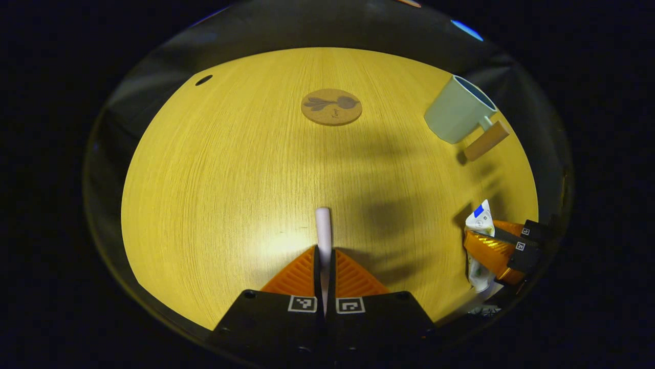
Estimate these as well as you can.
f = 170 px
the point at (405, 184) range from camera:
169 mm.
point-to-point distance the white toothbrush located at (323, 228)–the round yellow wooden table located at (230, 179):
122 mm.
depth order the point at (244, 151) vs the white toothbrush located at (323, 228) - farther:
The point at (244, 151).
direct distance the point at (355, 147)–the point at (447, 140):
147 mm.
distance camera to the round yellow wooden table located at (230, 179):
165 mm.
the point at (355, 147) z-depth:
184 mm.
lens-to-point at (440, 148) distance:
190 mm.
